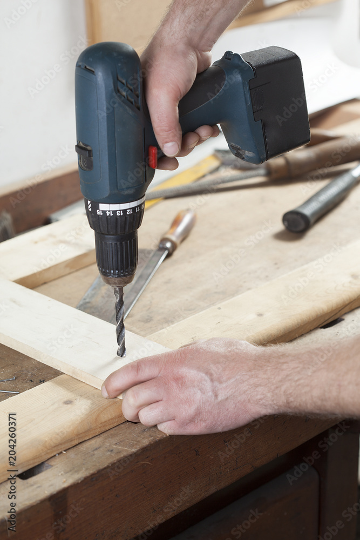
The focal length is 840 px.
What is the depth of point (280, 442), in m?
0.79
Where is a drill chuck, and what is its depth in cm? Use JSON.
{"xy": [115, 238], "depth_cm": 75.9}
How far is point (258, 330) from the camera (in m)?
0.83
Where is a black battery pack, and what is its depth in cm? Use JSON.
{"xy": [279, 98], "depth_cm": 83.7}
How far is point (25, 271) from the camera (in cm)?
96.4
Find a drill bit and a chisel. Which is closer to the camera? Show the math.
Drill bit: at (120, 321), depth ≈ 79.3 cm
Chisel: at (159, 256), depth ≈ 100.2 cm
Comparison: 79.3 < 100.2
Answer: drill bit
